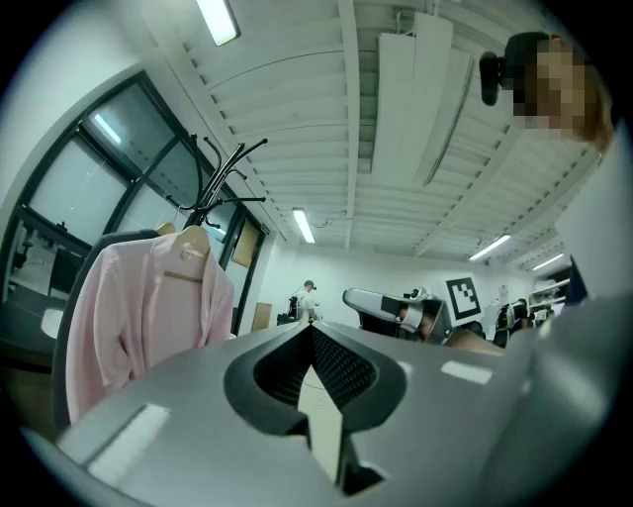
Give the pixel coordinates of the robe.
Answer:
[129,317]

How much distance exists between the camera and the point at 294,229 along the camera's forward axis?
385.1 centimetres

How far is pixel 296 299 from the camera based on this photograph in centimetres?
297.5

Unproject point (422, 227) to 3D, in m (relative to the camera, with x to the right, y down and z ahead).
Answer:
(2.263, -0.519, 2.662)

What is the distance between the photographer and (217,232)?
86.95 inches

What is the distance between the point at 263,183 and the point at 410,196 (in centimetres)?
247.1

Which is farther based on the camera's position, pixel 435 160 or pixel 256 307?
pixel 256 307

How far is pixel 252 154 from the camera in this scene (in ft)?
6.14

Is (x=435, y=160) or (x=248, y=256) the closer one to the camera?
(x=435, y=160)

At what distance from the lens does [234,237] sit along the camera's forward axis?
2.52 meters

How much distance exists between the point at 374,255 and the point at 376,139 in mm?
2908

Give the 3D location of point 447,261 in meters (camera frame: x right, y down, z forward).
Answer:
(3.662, 0.261, 3.265)

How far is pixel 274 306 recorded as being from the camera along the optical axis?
351.7cm

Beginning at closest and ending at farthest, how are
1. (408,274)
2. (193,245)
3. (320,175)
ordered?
(193,245), (320,175), (408,274)

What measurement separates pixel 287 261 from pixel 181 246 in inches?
137.71

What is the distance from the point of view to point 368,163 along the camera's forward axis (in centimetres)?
172.3

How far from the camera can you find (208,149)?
1.50m

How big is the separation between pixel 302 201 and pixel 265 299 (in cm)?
226.1
